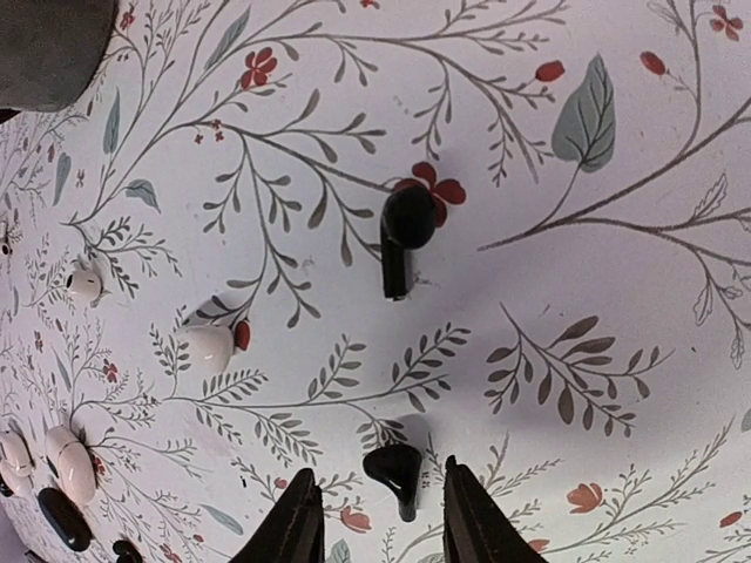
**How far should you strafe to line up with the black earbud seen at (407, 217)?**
Right by 0.6 cm

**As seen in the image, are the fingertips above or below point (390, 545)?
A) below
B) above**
B) above

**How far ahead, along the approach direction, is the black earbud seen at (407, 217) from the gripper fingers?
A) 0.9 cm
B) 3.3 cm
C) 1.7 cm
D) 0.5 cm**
B) 3.3 cm

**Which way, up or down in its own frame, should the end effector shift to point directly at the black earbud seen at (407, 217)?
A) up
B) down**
A) up

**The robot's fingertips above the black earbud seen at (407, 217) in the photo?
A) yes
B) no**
B) no

